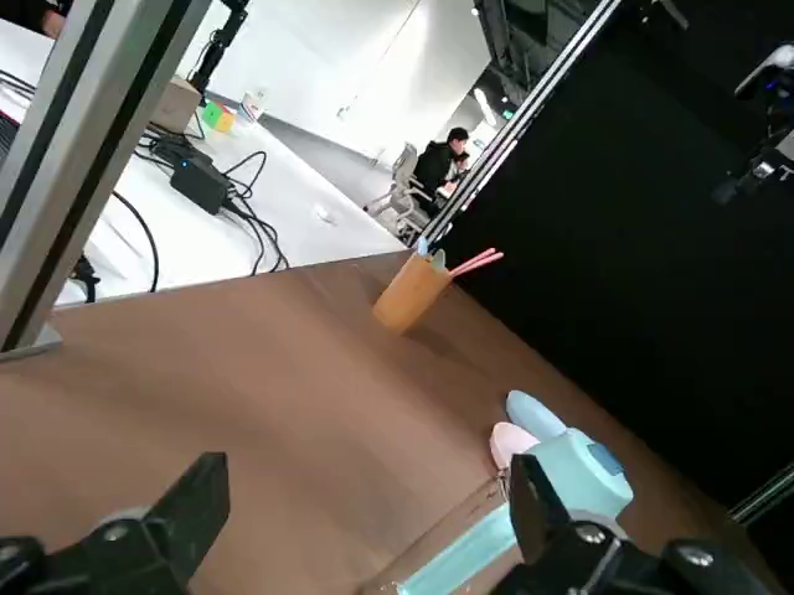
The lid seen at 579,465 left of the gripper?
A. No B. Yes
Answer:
A
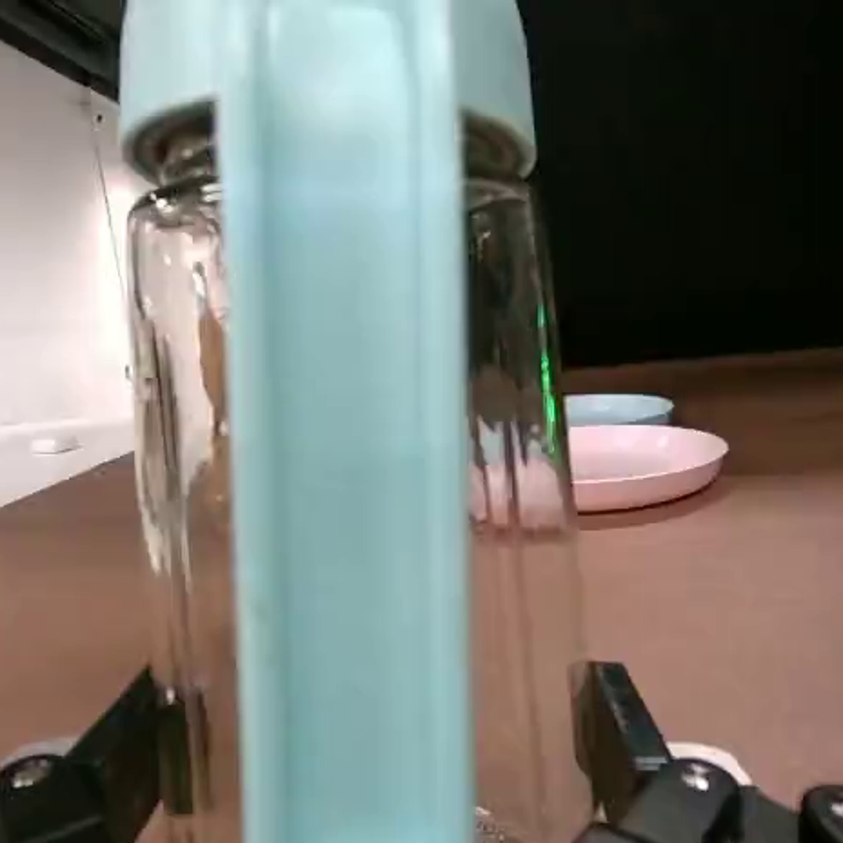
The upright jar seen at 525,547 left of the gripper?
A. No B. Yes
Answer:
A
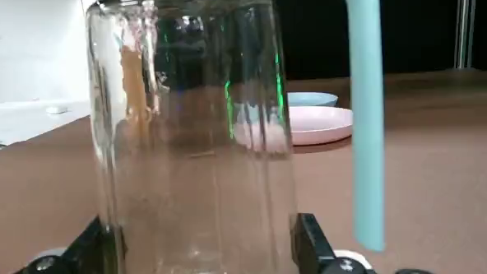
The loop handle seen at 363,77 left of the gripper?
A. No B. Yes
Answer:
A
